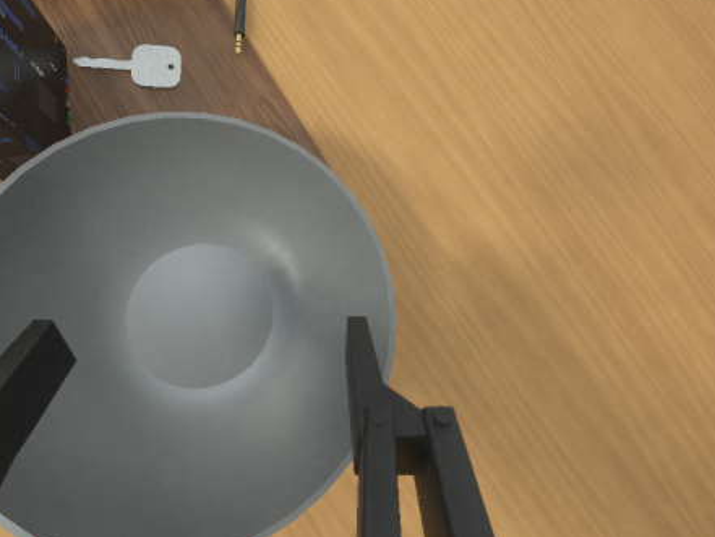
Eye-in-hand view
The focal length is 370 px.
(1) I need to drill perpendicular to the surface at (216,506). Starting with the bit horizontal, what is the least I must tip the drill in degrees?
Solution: 30
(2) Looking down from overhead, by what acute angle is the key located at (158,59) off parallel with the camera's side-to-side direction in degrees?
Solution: 3
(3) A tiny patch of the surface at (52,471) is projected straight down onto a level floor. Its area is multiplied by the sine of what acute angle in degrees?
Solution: 31
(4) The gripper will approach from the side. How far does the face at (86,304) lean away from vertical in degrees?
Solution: 56
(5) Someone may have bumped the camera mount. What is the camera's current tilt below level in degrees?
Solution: 73
